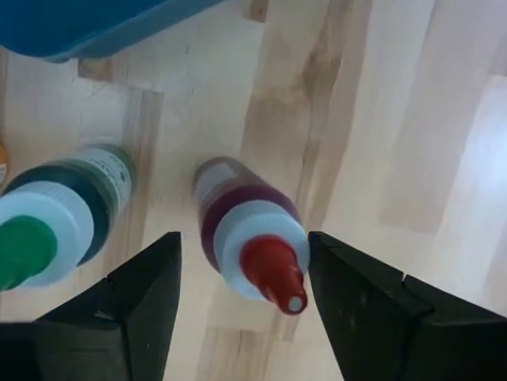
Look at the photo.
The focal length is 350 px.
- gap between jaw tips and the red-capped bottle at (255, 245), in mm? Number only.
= 17
